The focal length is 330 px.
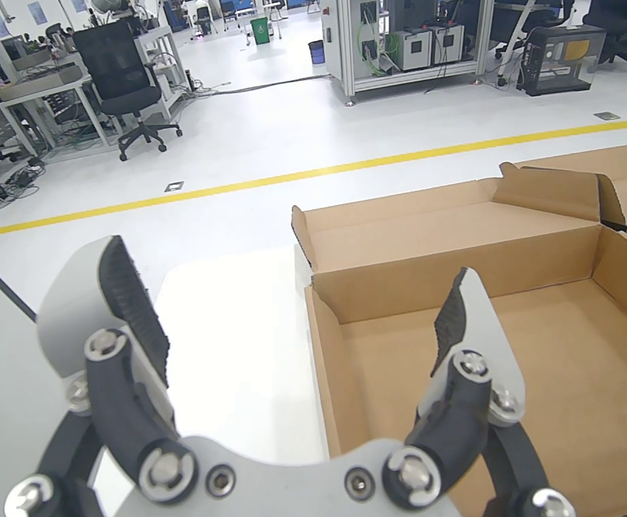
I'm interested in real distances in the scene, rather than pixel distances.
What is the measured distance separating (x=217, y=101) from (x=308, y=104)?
1212 mm

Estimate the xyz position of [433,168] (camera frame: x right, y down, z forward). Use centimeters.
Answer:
(71.0, -53.4, 197.9)

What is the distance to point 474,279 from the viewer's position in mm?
113

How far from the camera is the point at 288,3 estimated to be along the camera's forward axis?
5601 millimetres

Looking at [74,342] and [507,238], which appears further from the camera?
[507,238]

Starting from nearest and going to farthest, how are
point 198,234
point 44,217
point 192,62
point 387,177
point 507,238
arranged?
point 507,238 → point 198,234 → point 387,177 → point 44,217 → point 192,62

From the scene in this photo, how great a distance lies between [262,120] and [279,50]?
2476 millimetres

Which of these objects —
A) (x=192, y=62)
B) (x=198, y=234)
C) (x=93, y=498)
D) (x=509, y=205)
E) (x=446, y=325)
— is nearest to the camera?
(x=93, y=498)

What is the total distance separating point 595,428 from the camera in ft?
0.852

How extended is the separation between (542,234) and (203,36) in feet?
23.061

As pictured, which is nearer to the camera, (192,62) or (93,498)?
(93,498)

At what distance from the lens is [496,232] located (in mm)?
382

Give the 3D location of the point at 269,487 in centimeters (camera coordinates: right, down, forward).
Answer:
(-0.8, 4.2, 5.8)

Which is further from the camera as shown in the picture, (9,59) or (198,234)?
(9,59)

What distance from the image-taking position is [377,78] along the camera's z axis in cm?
287.2

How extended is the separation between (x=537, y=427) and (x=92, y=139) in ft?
13.497

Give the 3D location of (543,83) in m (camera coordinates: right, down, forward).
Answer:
(1.822, -1.384, 2.583)

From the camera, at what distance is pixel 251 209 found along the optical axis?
6.168 feet

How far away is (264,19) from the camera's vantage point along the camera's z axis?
5172mm

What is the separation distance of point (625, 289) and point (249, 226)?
1591 millimetres

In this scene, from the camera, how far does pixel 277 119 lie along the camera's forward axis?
9.608 feet

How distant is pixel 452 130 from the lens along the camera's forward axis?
7.554 feet

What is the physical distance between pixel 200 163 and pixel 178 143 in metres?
0.563
